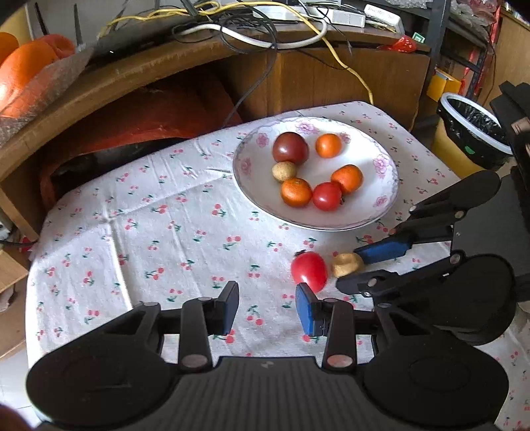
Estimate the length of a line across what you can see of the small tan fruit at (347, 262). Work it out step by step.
Physical size ≈ 2.7 cm
Edge pixels: (331, 268), (361, 258)
Size in pixels = √((361 - 331)² + (268 - 258)²) = 32 px
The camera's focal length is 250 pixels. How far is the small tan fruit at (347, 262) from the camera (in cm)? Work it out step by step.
Distance from the camera = focal length · physical size / size in pixels = 250 · 2.7 / 32 = 21.1 cm
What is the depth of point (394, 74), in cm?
38.8
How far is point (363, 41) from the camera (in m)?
0.314
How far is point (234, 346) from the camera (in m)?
0.177
